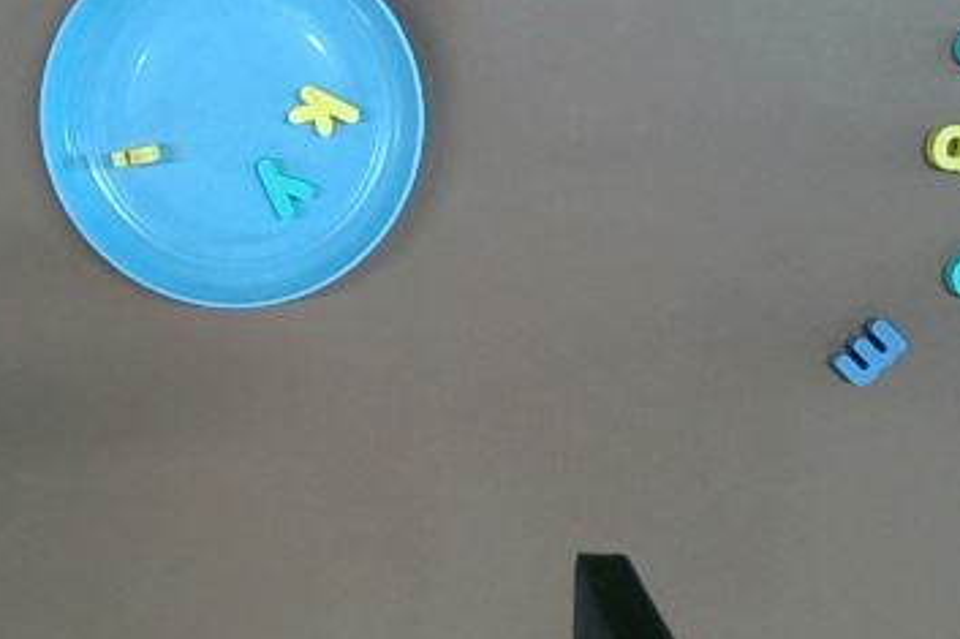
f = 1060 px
[request] Would a move to the left bring the gripper in line with the blue plate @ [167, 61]? (yes/no)
[reply] yes
[request] if the hand moves 20cm straight ahead, does it still fall short of the blue plate
(yes/no)
[reply] yes
[request] How much up-down offset separates the blue plate from the TCP's approach line in the tool frame (centimetres)?
[reply] 9.0cm up
